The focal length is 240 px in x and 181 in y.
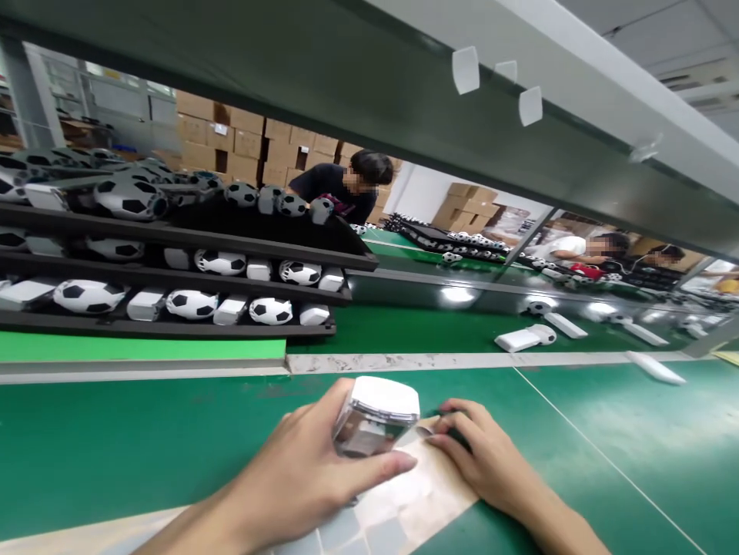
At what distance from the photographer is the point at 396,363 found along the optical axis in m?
0.40

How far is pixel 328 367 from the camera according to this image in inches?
14.25

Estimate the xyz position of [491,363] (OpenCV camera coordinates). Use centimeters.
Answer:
(23.7, 22.0, 46.7)

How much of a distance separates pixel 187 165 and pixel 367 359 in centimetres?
561.8

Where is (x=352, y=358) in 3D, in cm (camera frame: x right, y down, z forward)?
(-2.8, 17.3, 38.7)

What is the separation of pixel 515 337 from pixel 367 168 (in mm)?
1042

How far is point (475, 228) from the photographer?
6.09m

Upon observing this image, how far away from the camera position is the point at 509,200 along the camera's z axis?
20.711ft

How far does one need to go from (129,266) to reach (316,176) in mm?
1138

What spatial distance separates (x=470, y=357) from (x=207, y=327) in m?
0.46

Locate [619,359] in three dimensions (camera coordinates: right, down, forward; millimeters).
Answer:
(646, 280, 625)

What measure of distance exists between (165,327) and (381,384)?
0.30m

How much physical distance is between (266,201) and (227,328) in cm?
34.2

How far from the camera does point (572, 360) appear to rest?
0.56 m

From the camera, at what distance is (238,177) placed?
4.04 metres

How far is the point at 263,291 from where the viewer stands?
13.16 inches

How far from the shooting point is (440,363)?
428 millimetres

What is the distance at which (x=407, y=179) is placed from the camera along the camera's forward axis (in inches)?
227.42
